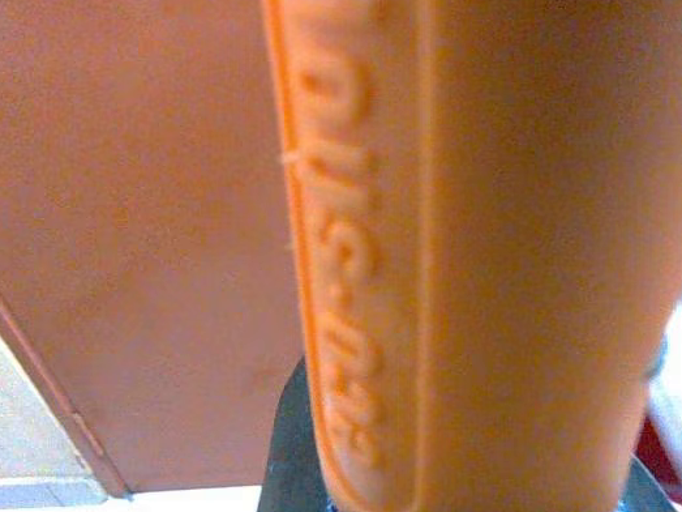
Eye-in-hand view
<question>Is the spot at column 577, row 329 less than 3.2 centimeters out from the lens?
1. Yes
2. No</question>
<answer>2</answer>
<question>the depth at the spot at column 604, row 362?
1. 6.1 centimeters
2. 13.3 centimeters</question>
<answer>1</answer>
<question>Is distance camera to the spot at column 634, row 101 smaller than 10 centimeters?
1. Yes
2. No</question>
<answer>1</answer>
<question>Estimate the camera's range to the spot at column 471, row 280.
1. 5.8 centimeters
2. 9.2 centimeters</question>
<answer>1</answer>
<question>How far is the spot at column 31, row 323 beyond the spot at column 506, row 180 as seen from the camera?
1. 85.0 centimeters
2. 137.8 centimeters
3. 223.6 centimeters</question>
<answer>1</answer>
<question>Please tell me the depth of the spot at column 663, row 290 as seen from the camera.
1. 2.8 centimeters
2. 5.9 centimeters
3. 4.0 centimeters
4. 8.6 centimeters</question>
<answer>2</answer>
